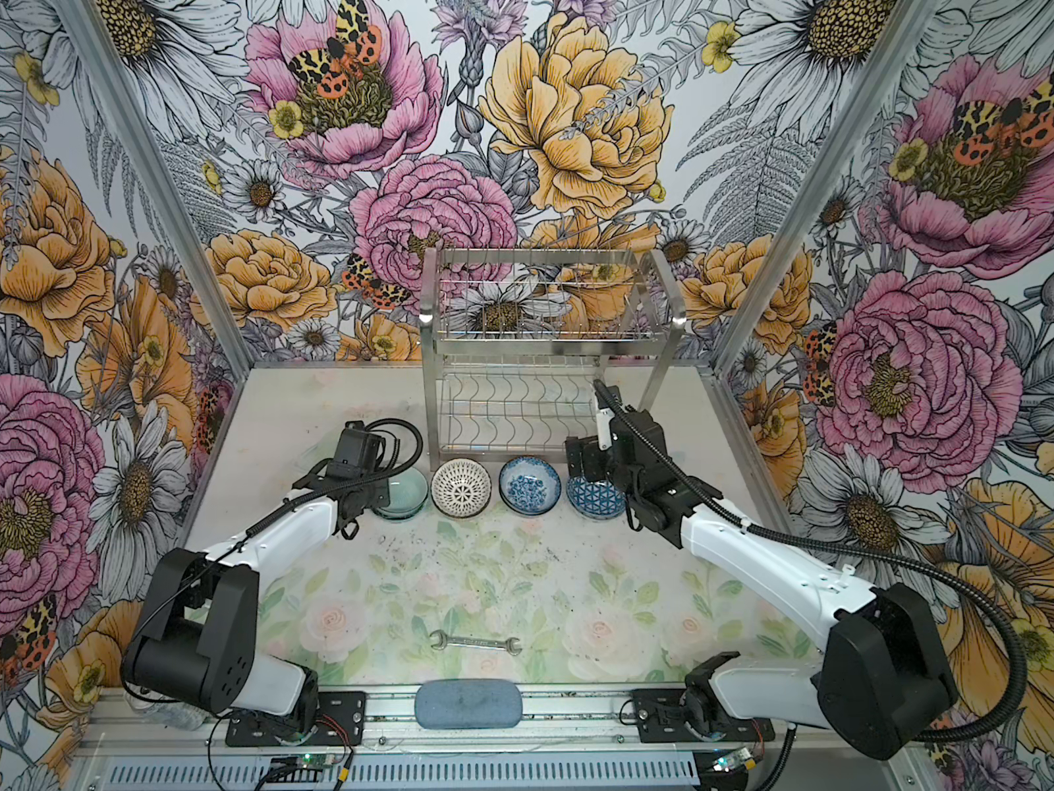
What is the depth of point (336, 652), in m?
0.81
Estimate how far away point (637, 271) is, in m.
0.90
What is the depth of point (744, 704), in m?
0.61
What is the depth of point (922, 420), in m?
0.74
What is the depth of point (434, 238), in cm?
101.0
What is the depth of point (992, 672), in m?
0.65
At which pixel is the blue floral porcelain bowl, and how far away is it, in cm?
(530, 485), 98.0 cm
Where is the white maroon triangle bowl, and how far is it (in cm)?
(461, 488), 97.4 cm
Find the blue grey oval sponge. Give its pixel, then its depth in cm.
(439, 704), 74.0 cm
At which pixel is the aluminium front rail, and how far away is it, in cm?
(554, 721), 76.9 cm
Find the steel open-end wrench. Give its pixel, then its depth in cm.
(443, 639), 82.1 cm
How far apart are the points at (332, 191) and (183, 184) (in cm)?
26.8
